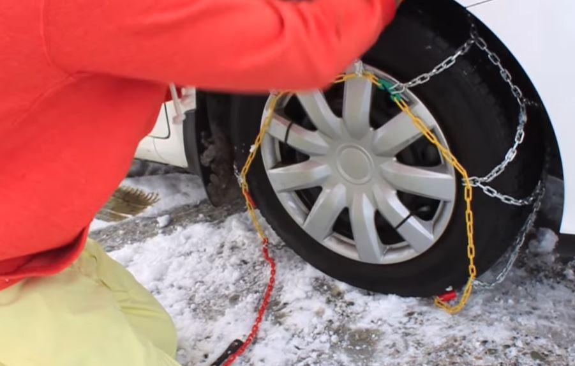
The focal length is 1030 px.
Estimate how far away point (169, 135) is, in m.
2.422
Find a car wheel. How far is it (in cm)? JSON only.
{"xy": [387, 169], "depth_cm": 207.8}
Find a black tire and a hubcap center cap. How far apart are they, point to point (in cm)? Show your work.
Black tire: at (461, 135), depth ~ 198.0 cm
Hubcap center cap: at (355, 164), depth ~ 211.4 cm
Gap across the image ~ 20.3 cm
Depth gap = 211.4 - 198.0 = 13.4 cm
Total distance = sqrt(gap across the image**2 + depth gap**2) = sqrt(20.3**2 + 13.4**2) = 24.3 cm
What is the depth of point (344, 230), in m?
2.271
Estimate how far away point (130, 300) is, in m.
2.092
